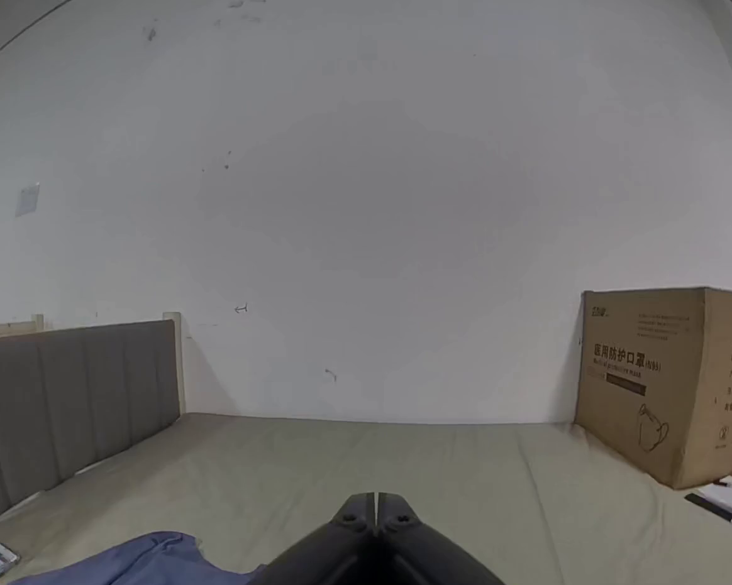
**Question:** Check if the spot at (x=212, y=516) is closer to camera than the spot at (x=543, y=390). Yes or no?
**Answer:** Yes

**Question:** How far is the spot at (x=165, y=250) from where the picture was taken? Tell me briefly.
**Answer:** 127 cm.

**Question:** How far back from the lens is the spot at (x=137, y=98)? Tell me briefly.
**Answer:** About 133 cm.

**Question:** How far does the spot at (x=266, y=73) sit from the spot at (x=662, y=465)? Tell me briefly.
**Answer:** I'd say 188 cm.

